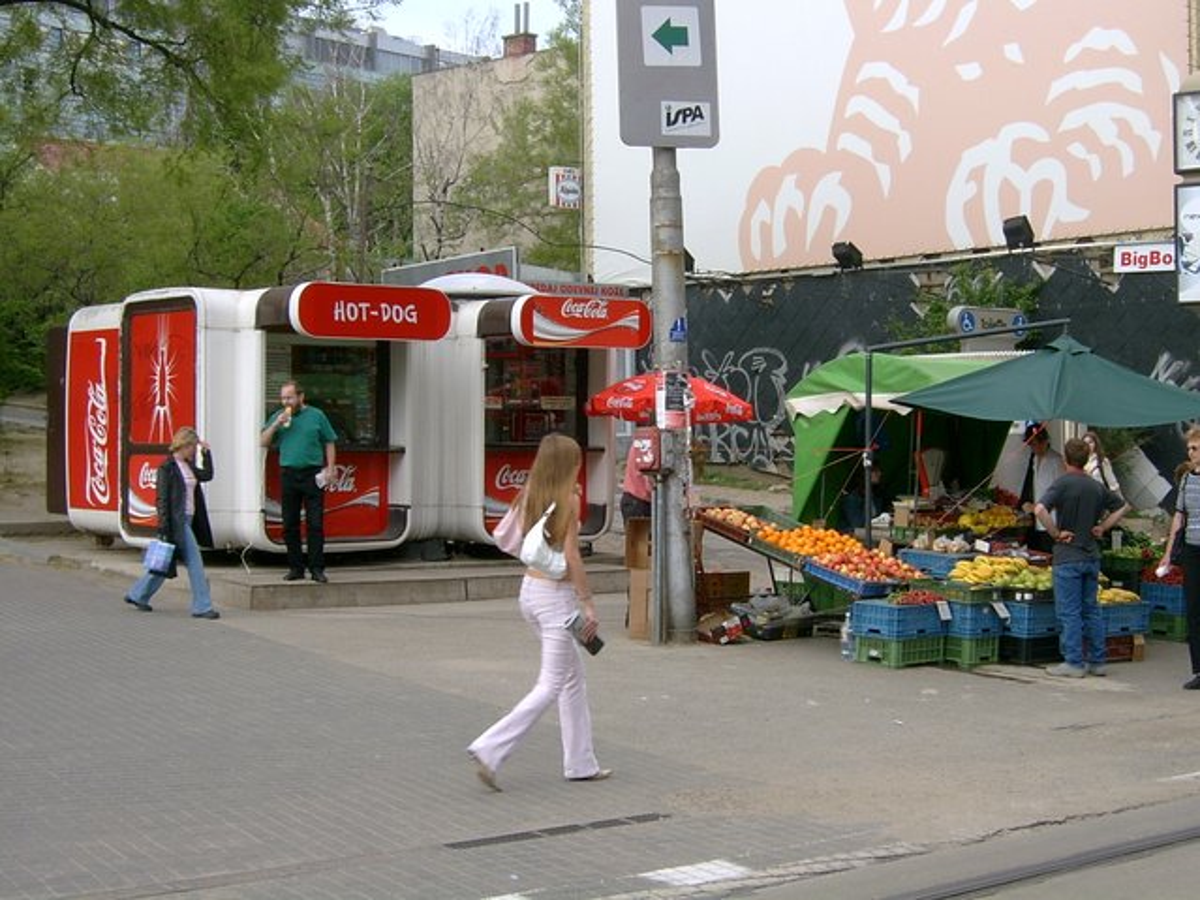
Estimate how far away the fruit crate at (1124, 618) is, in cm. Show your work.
Edges: (1101, 618), (1148, 618)
True size ≈ 36.9 cm
Size in pixels = 1148 - 1101 = 47 px
Focal length ≈ 1520 px
Depth = focal length · true size / size in pixels = 1520 · 36.9 / 47 = 1193.4 cm
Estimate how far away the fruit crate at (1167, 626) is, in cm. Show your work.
Edges: (1148, 626), (1186, 626)
True size ≈ 32.9 cm
Size in pixels = 1186 - 1148 = 38 px
Depth = focal length · true size / size in pixels = 1520 · 32.9 / 38 = 1316.0 cm
